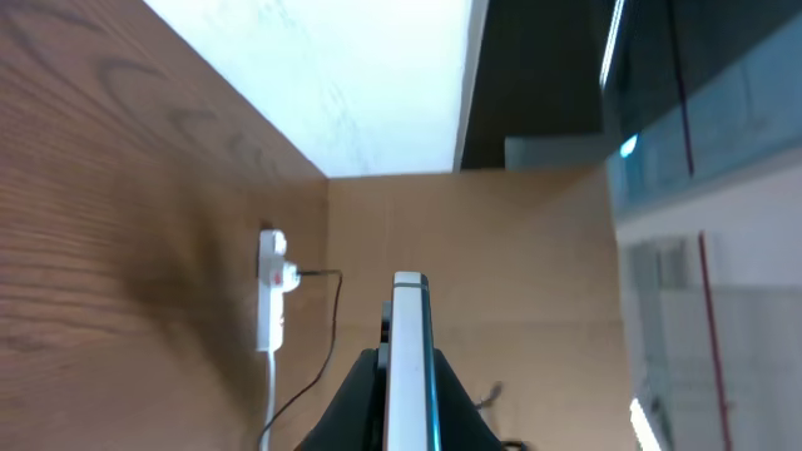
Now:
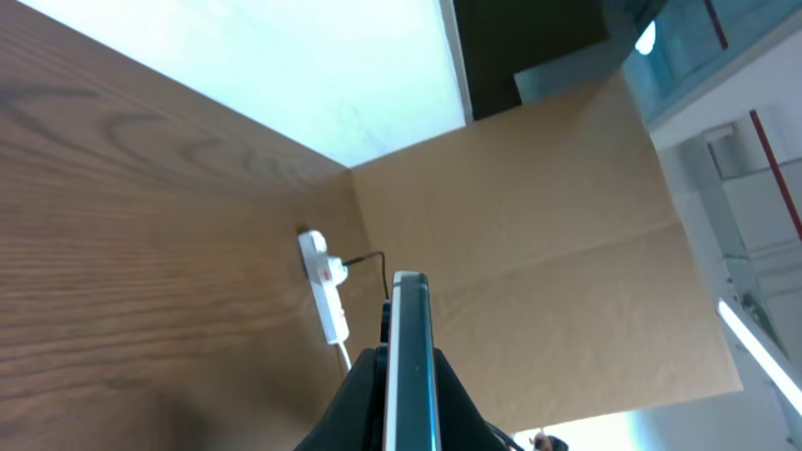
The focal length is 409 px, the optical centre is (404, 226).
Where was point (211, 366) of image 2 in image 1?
[130, 346]
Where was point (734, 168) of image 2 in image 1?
[674, 279]
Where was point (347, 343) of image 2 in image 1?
[277, 354]
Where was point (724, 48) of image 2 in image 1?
[691, 172]
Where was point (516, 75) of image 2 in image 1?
[507, 140]
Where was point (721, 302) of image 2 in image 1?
[634, 400]
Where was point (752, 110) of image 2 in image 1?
[701, 232]
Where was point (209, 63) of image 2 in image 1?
[228, 37]
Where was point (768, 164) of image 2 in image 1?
[702, 284]
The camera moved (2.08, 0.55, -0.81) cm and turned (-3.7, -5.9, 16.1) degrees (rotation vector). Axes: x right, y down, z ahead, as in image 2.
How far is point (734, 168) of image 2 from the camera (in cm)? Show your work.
Match in image 1: (674, 279)
Lens distortion: small
Without the rotation = (674, 279) rotated by (3.7, 5.9, -16.1) degrees = (739, 167)
Parallax in x = 739 - 734 = 5 px, too small to triangulate
Estimated depth: about 267.9 cm
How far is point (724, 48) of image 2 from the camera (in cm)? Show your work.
Match in image 1: (691, 172)
Lens distortion: small
Without the rotation = (691, 172) rotated by (3.7, 5.9, -16.1) degrees = (731, 48)
Parallax in x = 731 - 724 = 7 px, too small to triangulate
Estimated depth: about 254.1 cm
